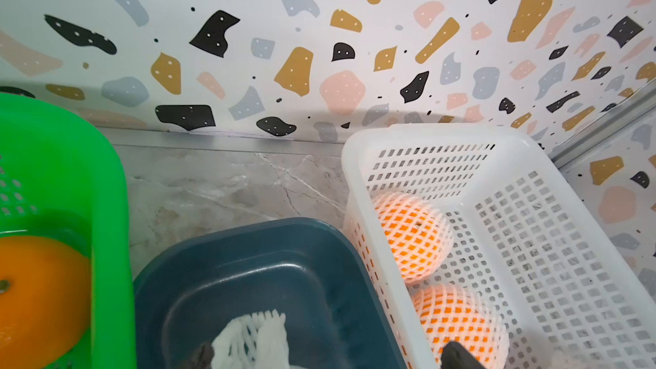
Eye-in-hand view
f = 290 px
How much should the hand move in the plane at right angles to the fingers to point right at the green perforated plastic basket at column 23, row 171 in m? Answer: left 0.195 metres, then up 0.019 metres
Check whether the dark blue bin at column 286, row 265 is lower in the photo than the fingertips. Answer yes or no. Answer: no
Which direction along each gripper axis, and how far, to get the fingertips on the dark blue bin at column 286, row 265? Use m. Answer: left 0.035 metres, then down 0.080 metres, then forward 0.142 metres
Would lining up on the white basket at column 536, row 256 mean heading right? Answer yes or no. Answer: yes
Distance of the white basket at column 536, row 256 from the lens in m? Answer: approximately 0.309 metres
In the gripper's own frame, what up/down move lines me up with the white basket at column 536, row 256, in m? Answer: down 0.105 metres
